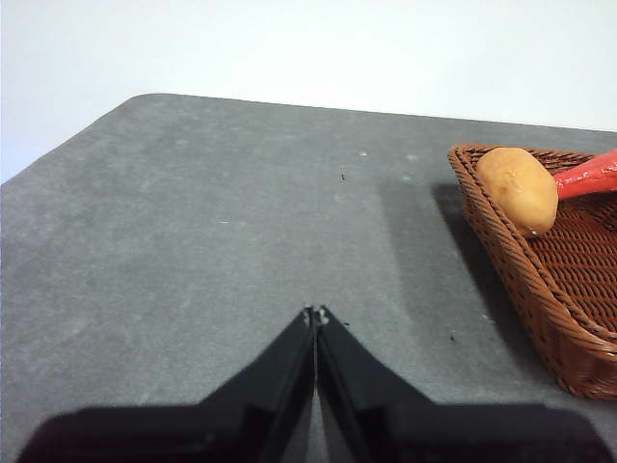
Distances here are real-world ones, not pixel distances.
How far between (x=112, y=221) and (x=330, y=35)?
1.511ft

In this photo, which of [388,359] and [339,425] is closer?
[339,425]

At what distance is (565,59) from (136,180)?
659 millimetres

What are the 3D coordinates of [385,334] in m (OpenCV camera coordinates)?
(0.048, 0.070, 0.301)

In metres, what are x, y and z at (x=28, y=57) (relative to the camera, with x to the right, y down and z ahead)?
(-0.460, -0.280, 0.701)

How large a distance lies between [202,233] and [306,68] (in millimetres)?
425

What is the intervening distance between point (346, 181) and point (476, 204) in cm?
17.8

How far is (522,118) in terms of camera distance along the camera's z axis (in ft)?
2.439

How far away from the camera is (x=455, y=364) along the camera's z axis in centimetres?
28.3

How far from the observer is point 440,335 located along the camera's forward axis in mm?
304

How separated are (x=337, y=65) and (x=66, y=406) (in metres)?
0.615

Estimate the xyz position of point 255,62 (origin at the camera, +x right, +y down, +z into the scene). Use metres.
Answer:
(-0.096, -0.272, 0.703)

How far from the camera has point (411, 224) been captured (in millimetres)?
432

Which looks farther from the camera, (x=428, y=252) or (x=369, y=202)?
(x=369, y=202)

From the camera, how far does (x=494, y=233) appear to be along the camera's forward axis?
31.8 centimetres

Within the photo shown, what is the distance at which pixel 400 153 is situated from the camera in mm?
587

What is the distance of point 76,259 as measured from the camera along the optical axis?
34.2cm

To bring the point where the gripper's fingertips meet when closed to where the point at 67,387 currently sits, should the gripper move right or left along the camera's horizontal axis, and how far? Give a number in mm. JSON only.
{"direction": "left", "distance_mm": 139}

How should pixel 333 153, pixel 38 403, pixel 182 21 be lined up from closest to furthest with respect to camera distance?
pixel 38 403 < pixel 333 153 < pixel 182 21

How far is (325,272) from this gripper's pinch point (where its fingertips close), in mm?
221

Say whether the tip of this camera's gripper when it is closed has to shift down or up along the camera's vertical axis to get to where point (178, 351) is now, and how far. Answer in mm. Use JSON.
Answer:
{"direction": "down", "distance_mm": 47}

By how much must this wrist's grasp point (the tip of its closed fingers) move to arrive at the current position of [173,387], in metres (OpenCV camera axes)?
(-0.082, 0.062, 0.119)

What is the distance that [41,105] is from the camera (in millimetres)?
742

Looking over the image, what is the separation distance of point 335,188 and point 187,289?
21.8 centimetres

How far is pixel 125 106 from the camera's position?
2.208 feet

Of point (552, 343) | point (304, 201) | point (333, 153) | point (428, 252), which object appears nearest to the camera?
point (552, 343)

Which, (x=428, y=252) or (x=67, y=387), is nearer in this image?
(x=67, y=387)
